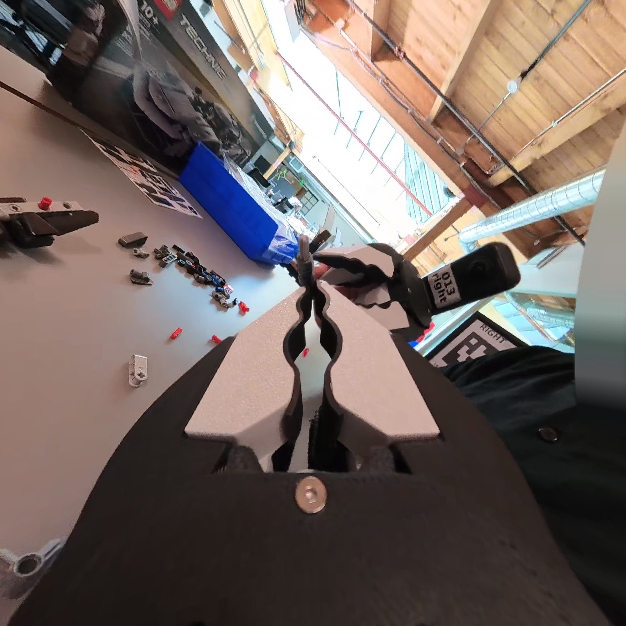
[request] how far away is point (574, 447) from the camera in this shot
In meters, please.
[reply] Estimated at 0.224 m.
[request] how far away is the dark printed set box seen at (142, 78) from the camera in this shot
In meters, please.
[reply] Estimated at 0.475 m.
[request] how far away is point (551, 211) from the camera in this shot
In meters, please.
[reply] Estimated at 2.375 m.
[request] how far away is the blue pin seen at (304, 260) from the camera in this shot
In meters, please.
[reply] Estimated at 0.125 m.
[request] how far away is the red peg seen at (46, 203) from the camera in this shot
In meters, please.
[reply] Estimated at 0.183 m.
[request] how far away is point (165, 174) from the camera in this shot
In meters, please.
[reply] Estimated at 0.588 m.
